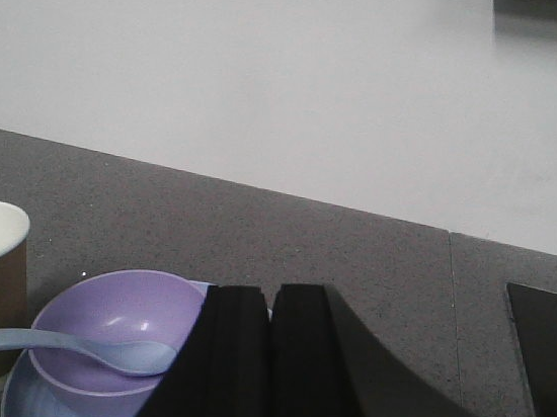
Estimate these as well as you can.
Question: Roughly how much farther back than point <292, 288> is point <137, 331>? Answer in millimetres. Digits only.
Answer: 318

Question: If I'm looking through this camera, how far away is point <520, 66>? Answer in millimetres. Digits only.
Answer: 579

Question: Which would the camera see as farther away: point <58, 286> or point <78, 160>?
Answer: point <78, 160>

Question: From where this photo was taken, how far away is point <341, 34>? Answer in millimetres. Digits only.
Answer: 616

